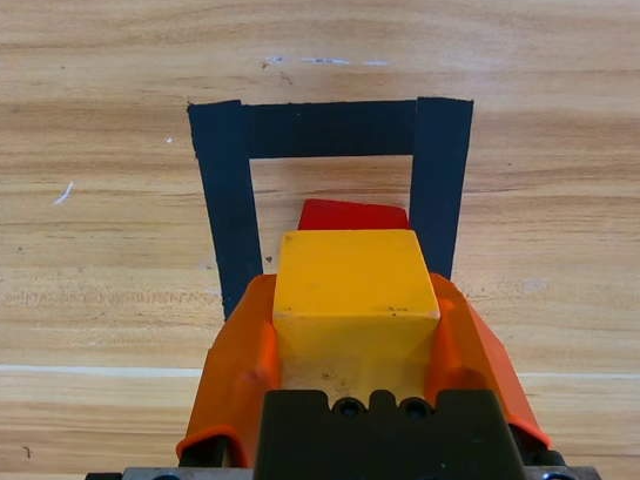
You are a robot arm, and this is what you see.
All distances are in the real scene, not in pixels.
Euclidean the spot at x=175, y=115–the spot at x=548, y=195:
6 inches
Euclidean the spot at x=270, y=309–the spot at x=478, y=170:
4 inches
Euclidean the spot at x=491, y=117–the spot at x=581, y=336:
5 inches
proximity winner the spot at x=491, y=117 vs the spot at x=581, y=336:
The spot at x=491, y=117
measured depth of the spot at x=548, y=195:
7 inches
